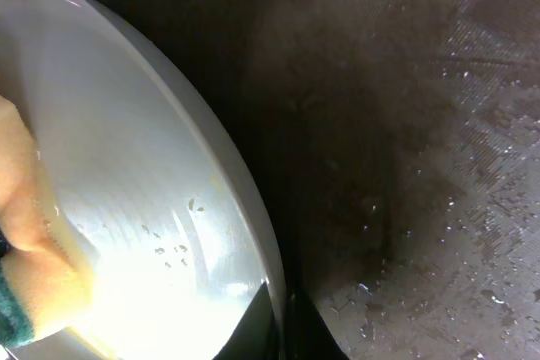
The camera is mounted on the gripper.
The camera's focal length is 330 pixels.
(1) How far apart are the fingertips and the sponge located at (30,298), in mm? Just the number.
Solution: 115
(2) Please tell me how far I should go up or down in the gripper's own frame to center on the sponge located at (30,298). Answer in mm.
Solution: down by 31
